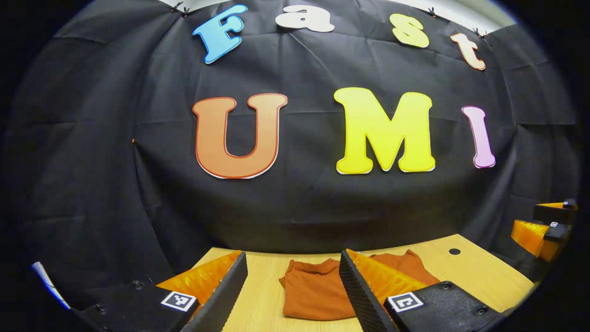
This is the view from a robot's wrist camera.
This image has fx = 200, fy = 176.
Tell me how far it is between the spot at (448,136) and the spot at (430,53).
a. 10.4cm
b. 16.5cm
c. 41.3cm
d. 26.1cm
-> c
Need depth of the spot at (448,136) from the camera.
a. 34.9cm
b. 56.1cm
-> b
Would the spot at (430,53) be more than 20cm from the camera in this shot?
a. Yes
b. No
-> a
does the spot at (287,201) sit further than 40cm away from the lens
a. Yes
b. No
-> a
